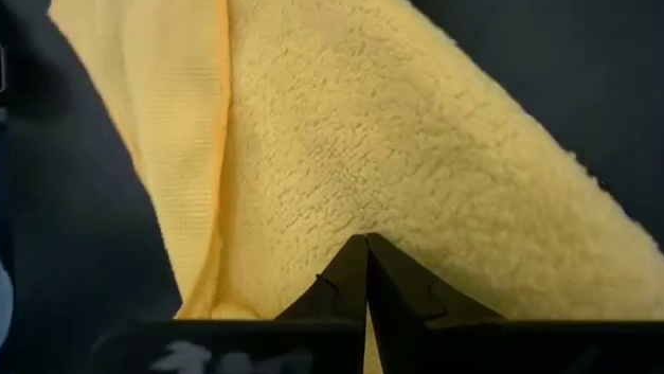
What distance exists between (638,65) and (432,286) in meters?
0.07

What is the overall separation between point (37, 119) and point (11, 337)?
0.439ft

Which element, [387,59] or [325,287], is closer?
[325,287]

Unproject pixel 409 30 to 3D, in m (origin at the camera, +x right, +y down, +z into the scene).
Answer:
(0.024, -0.049, 0.107)

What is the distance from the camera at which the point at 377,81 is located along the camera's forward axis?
0.11 meters

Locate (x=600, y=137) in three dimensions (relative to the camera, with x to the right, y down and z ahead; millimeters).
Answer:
(67, -12, 84)

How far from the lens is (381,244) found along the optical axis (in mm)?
94

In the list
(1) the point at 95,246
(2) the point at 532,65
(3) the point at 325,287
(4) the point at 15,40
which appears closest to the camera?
(3) the point at 325,287

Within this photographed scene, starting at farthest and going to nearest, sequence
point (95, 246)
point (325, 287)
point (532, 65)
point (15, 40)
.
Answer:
point (15, 40) > point (95, 246) > point (532, 65) > point (325, 287)

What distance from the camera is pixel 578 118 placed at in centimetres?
8.6

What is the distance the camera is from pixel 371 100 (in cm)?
11.2

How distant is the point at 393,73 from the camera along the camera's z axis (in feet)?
0.36

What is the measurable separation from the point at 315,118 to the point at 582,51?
79 mm

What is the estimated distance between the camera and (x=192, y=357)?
3.5cm

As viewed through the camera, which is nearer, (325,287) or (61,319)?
(325,287)

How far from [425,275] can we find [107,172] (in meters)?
0.17

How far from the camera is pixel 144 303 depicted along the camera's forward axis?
15.6cm

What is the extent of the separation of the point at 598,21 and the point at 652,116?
0.03 meters

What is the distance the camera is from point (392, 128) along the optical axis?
10.9 centimetres

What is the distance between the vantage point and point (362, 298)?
65mm

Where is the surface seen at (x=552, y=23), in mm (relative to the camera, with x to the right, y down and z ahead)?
(57, -42, 88)

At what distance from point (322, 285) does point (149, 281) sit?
121 millimetres

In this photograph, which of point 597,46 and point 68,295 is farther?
point 68,295
